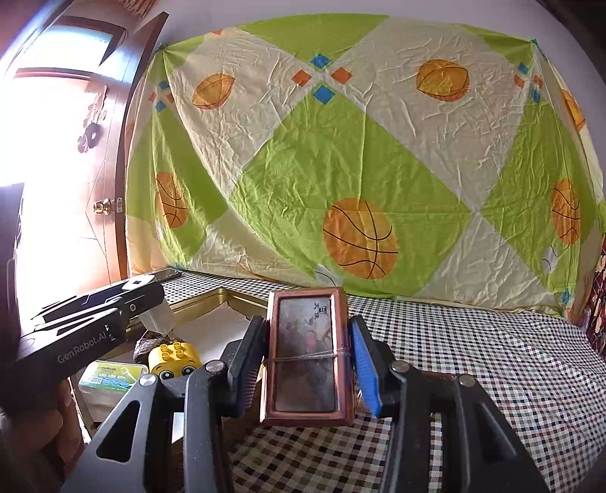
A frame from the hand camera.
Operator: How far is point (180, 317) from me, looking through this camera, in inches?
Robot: ~12.1 in
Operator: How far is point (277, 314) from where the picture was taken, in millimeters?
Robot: ~117 mm
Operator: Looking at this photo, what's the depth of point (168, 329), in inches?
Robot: ~6.7 in
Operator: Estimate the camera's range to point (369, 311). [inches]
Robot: ~16.8 in
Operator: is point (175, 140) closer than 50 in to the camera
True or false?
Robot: true
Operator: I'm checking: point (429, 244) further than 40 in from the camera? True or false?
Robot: false
